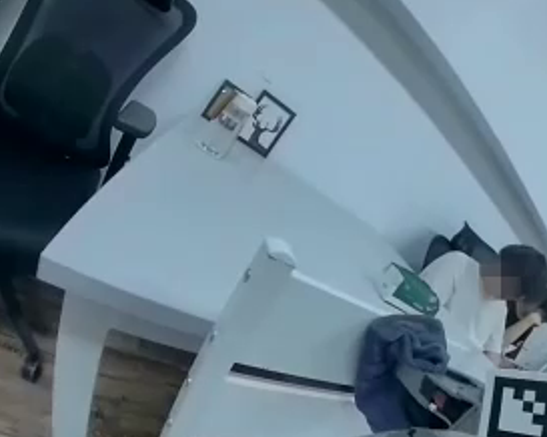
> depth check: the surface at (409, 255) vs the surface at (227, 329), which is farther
The surface at (409, 255).
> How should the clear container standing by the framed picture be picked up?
Grip it gently and keep it upright, as it may be breakable and has something in it.
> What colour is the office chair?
The office chair is black.
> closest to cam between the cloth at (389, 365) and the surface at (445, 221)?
The cloth at (389, 365).
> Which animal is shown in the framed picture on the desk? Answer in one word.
Deer
